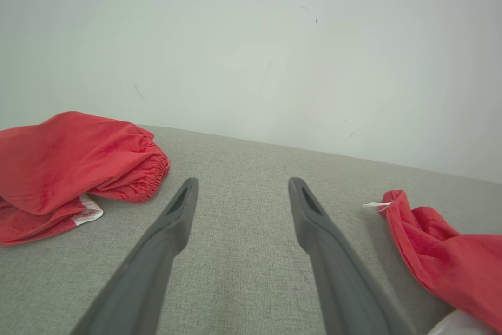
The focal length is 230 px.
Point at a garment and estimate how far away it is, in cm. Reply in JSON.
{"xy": [23, 171], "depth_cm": 19.4}
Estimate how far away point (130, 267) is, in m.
0.064
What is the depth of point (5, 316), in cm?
15.3
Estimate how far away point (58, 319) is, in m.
0.157
